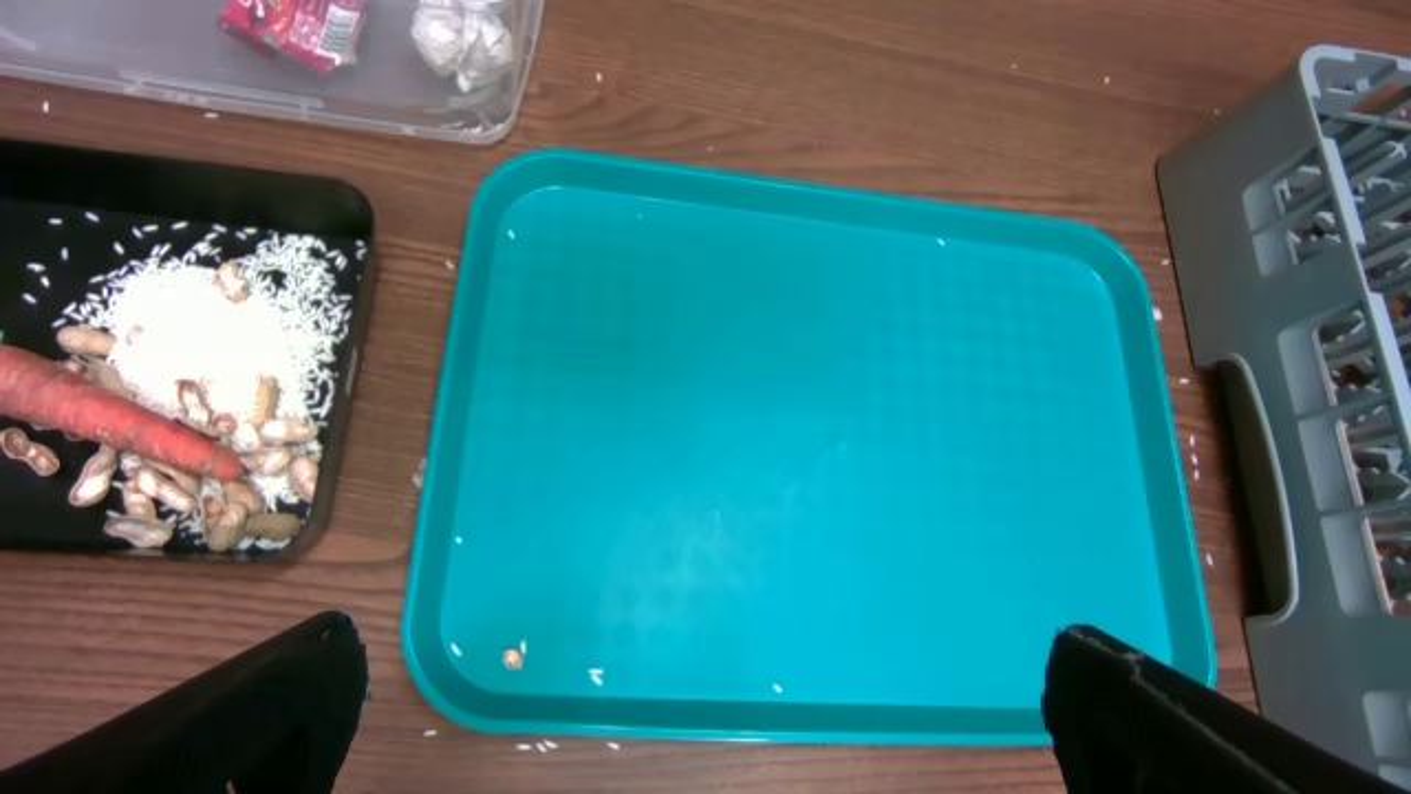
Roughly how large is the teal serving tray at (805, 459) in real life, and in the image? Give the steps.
True size ~ 41.1 cm
Edge pixels: (433, 438), (1180, 468)
Apparent size = sqrt((1180 - 433)**2 + (468 - 438)**2) = 748 px
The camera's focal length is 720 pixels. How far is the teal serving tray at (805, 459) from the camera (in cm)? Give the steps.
Depth = focal length * true size / apparent size = 720 * 41.1 / 748 = 39.6 cm
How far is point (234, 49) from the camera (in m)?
0.390
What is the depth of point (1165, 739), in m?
0.072
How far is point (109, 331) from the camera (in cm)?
34.4
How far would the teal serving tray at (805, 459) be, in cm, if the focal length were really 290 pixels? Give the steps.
Depth = focal length * true size / apparent size = 290 * 41.1 / 748 = 15.9 cm
